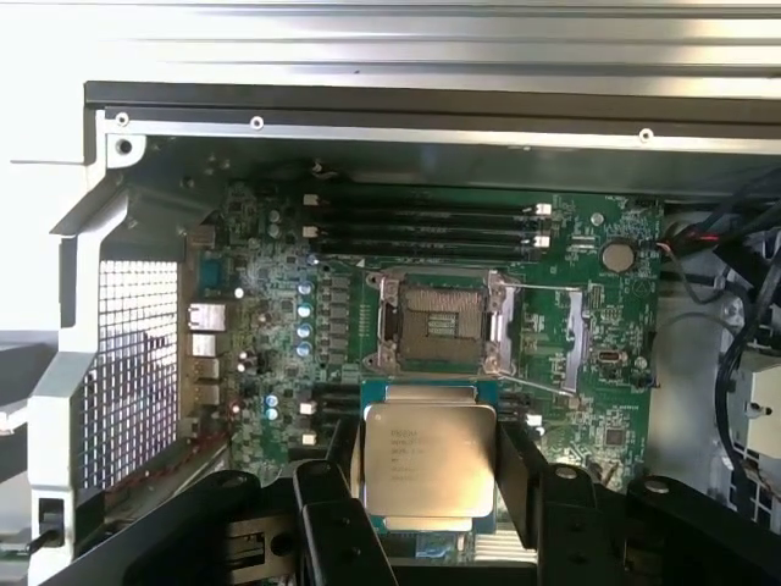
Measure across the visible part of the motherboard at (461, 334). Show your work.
True size ≈ 30.1 cm
Edges: (191, 329), (652, 339)
Size in the image = √((652 - 191)² + (339 - 329)²) = 461 px
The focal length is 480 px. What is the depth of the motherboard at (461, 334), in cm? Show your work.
Distance from the camera = focal length · true size / size in the image = 480 · 30.1 / 461 = 31.3 cm
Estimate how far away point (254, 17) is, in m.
0.167
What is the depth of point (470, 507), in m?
0.141
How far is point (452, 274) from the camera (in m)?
0.323
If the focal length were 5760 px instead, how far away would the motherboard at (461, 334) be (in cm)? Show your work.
Distance from the camera = focal length · true size / size in the image = 5760 · 30.1 / 461 = 376.1 cm
